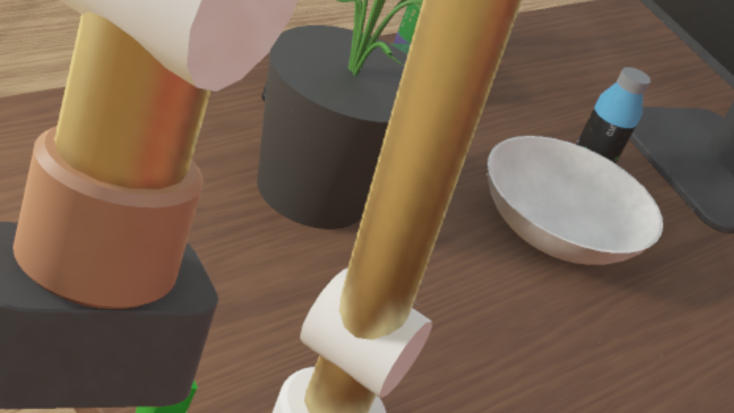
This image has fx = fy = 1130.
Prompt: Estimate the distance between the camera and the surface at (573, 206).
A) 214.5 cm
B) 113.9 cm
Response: B)

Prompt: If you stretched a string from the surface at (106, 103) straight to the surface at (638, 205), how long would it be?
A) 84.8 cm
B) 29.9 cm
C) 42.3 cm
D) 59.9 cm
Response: A)

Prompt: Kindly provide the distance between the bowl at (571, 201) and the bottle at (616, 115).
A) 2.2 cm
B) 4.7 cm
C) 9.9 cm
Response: C)

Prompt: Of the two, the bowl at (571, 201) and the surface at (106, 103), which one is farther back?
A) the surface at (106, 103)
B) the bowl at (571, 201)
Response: B)

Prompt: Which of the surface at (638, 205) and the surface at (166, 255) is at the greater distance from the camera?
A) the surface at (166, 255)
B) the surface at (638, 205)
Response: B)

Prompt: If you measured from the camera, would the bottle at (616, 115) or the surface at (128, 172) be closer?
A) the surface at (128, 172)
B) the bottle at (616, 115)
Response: A)

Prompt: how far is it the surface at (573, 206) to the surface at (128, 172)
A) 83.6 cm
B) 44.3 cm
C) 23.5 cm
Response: A)

